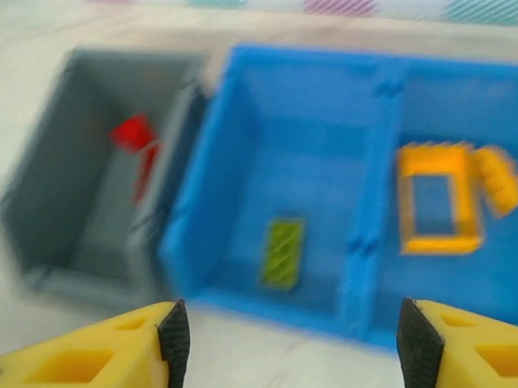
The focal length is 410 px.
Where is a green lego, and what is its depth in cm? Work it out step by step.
Location: (284, 234)
Edges: (278, 288), (287, 218)
Apparent size = sqrt((287 - 278)^2 + (288 - 218)^2) = 71 px
Real size: about 6.6 cm
Depth = focal length * real size / apparent size = 410 * 6.6 / 71 = 38.1 cm
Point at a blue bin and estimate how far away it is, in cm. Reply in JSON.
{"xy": [305, 128], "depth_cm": 46.7}
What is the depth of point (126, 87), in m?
0.463
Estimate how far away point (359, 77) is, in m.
0.376
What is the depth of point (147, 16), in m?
0.592
